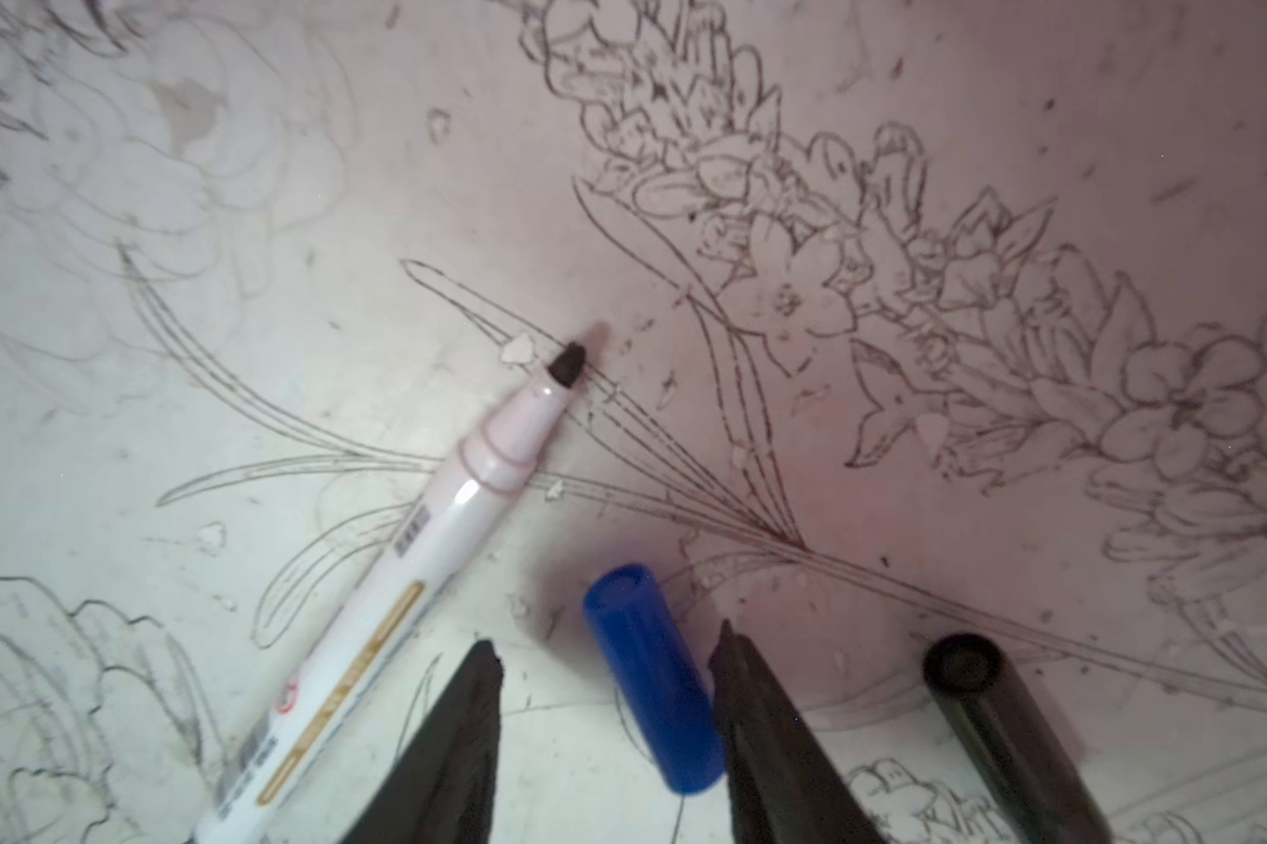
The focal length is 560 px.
- If a person looks straight into the lens, is the blue cap at (x=630, y=623) on their left side relative to the black pen cap at (x=1004, y=733)?
Options: no | yes
- no
- Sliding the black pen cap at (x=1004, y=733) toward the blue cap at (x=630, y=623)? Push it left or right, as the camera sees it?
Options: right | left
- left
